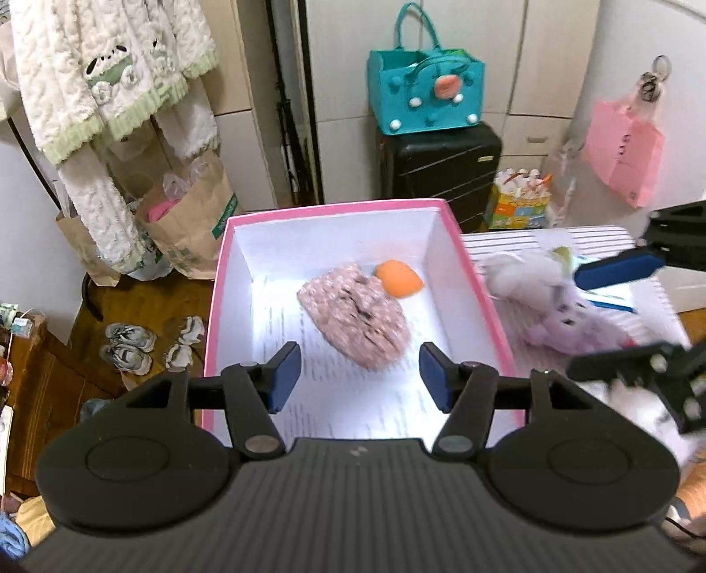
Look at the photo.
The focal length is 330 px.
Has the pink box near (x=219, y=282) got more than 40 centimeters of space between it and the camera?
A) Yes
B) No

B

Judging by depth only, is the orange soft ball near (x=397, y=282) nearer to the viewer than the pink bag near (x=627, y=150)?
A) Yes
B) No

A

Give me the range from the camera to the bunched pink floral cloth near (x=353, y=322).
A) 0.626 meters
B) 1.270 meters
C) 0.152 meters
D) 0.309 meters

D

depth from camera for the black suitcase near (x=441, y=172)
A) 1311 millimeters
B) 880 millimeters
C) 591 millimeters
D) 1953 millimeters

B

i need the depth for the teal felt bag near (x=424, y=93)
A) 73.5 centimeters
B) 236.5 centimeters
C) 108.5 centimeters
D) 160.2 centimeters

A

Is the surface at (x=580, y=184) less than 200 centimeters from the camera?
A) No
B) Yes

B

